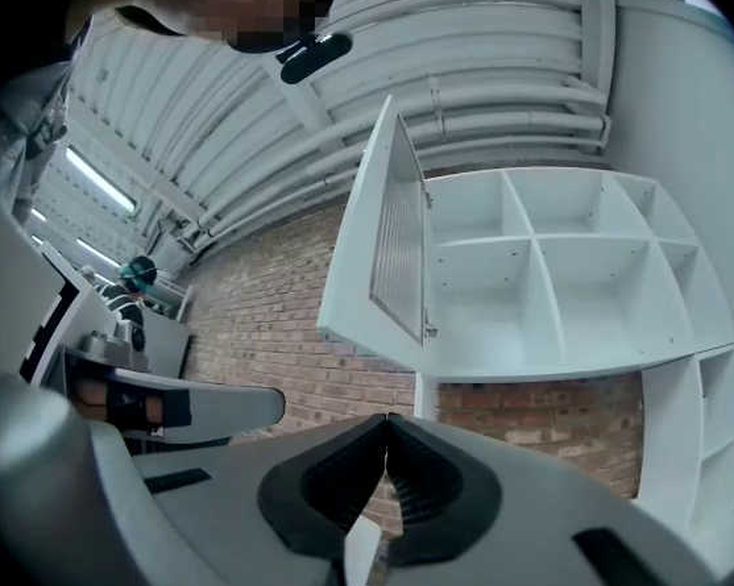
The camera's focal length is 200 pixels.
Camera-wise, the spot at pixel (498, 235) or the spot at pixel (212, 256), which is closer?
The spot at pixel (498, 235).
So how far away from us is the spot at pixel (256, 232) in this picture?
186.9 cm.
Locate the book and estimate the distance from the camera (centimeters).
Not in this picture.
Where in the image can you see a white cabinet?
(560, 274)
